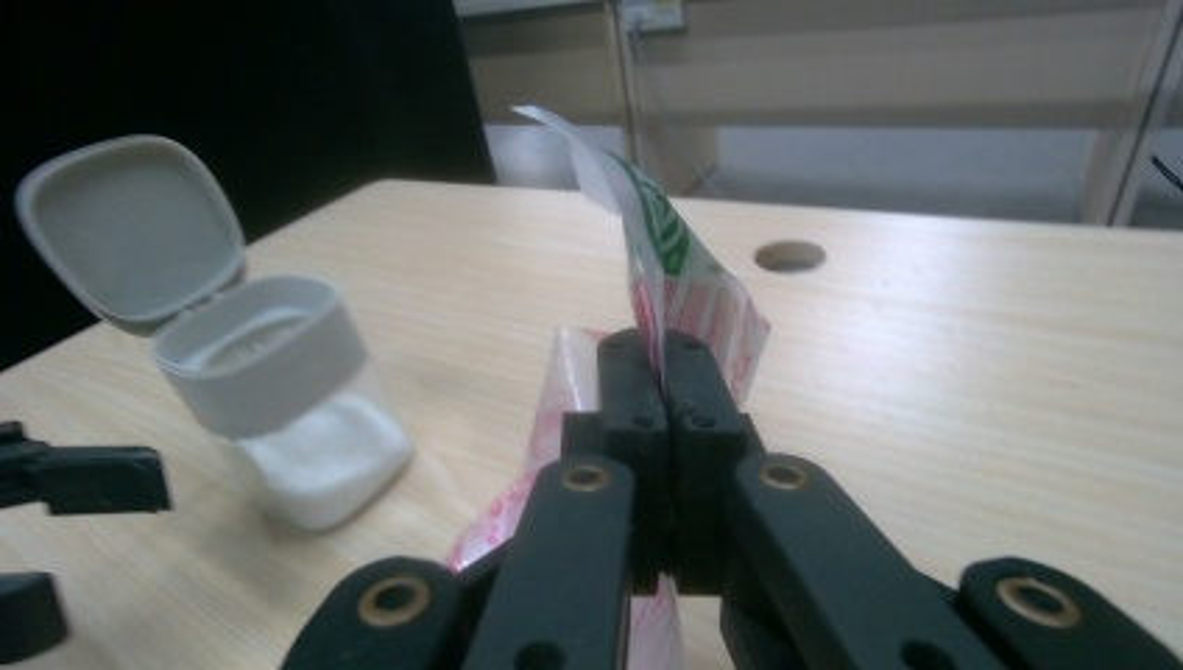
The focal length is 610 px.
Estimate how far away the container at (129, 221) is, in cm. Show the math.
True span ≈ 19.9 cm
Edges: (78, 148), (378, 489)
Apparent span = √((378 - 78)² + (489 - 148)²) = 454 px
Depth = focal length × true span / apparent span = 610 × 19.9 / 454 = 26.7 cm
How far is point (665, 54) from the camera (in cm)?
172.4
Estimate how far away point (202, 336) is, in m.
0.285
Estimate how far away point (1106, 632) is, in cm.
4.9
